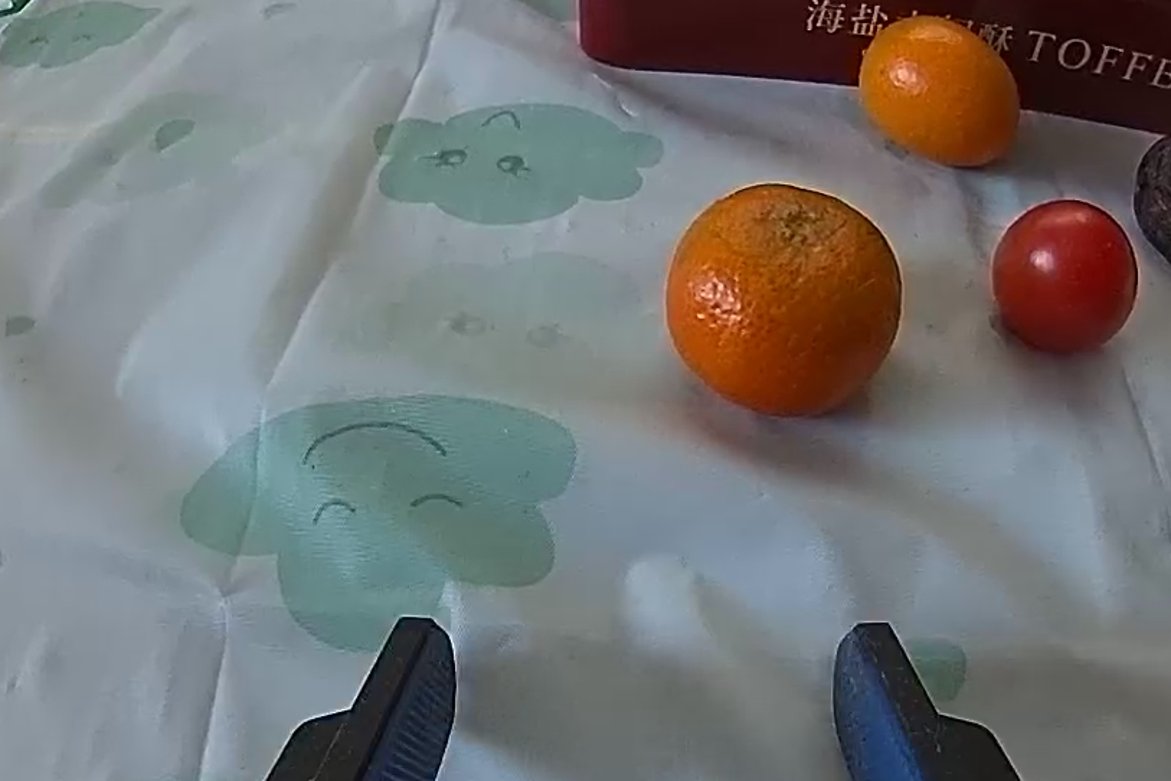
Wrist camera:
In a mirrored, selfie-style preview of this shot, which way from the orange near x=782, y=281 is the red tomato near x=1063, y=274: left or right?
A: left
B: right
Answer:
A
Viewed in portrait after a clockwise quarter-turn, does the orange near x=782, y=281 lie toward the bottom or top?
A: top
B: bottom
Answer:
B
